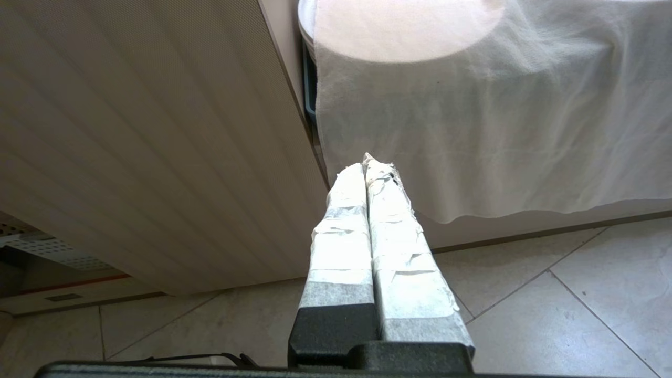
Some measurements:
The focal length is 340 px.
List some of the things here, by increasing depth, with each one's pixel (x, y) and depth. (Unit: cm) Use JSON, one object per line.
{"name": "beige corrugated cabinet", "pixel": [168, 144], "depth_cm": 35.9}
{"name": "white cloth", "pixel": [484, 108], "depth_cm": 37.1}
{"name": "white perforated basket", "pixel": [55, 250], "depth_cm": 66.9}

